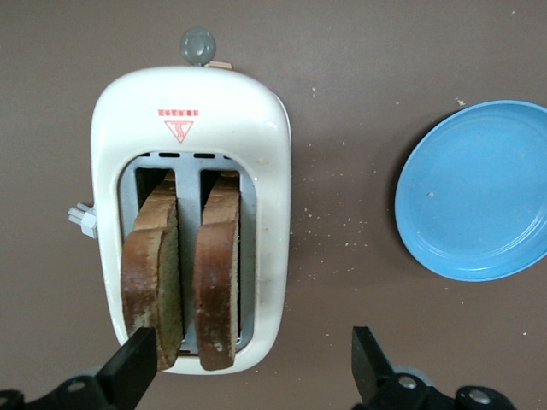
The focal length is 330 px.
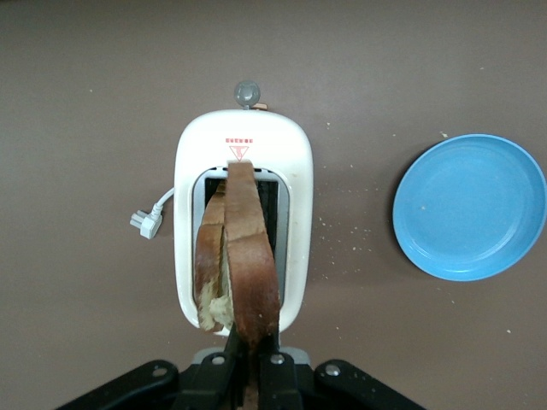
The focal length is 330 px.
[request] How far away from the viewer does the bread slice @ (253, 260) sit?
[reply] 13.4 cm.
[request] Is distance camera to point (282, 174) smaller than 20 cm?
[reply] No.
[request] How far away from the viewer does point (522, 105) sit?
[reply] 42.7 cm.
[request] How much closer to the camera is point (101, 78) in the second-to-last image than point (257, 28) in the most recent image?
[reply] 7.9 cm.
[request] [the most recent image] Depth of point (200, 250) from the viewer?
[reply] 24.7 cm.
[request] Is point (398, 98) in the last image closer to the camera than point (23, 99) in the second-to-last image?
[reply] No.
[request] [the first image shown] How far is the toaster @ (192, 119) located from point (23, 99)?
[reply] 27.1 cm.
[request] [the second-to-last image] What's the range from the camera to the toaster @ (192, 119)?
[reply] 19.4 cm.
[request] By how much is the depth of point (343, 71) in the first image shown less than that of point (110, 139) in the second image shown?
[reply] 11.2 cm.
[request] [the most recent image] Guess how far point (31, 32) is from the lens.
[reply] 42.6 cm.
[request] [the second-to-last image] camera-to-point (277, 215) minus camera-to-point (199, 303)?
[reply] 4.7 cm.
